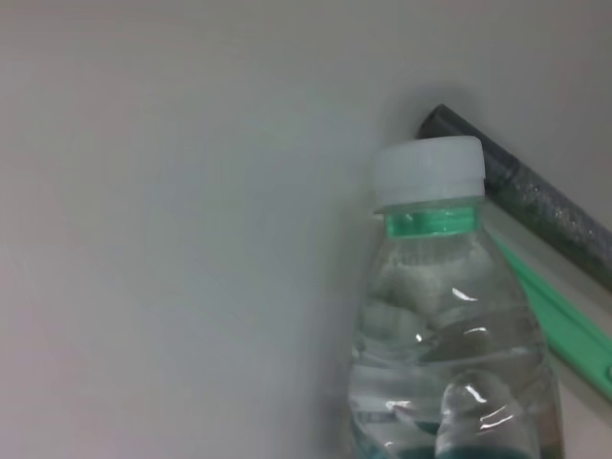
how far is the art knife @ 535,202 from the spot at pixel 1,280 in real life
Answer in inches. Answer in JSON.
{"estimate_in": 6.8}
how far is the spot at pixel 352,338 from the spot at pixel 387,76 in real life
Answer in inches. Answer in JSON.
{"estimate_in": 3.5}
how far is the spot at pixel 507,84 from the spot at pixel 8,303 in real life
Answer in inches. Answer in JSON.
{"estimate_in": 7.0}
how far is the spot at pixel 508,241 from the spot at pixel 144,68 in real life
Answer in inches. Answer in JSON.
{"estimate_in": 5.3}
